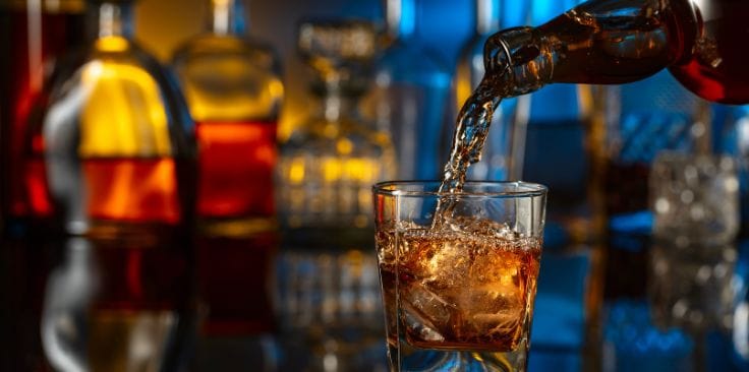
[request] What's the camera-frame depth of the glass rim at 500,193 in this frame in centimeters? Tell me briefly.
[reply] Somewhere near 84.4 cm.
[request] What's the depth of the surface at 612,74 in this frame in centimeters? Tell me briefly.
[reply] Somewhere near 87.4 cm.
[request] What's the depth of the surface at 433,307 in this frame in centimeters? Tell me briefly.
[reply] Somewhere near 84.9 cm.
